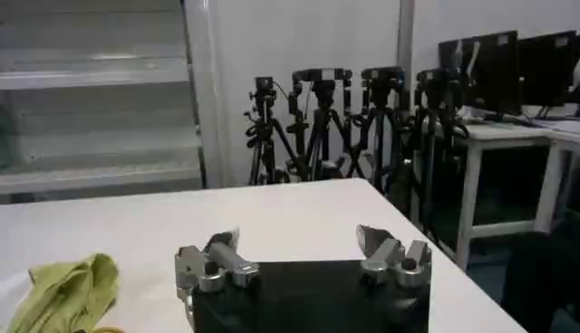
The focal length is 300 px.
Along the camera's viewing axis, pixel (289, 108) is 1274 mm out.
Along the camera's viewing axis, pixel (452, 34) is 1753 mm out.
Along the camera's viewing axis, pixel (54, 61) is 1359 mm out.
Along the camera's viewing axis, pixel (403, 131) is 1349 mm out.
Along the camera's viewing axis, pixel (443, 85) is 1325 mm out.
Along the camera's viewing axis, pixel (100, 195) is 1459 mm out.
